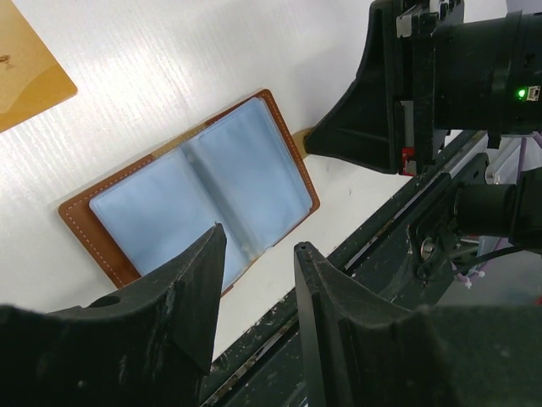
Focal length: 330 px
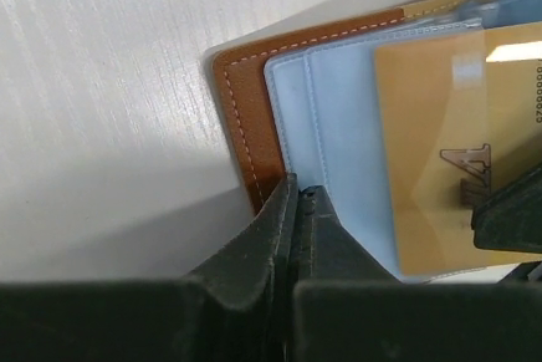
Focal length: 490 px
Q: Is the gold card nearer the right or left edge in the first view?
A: left
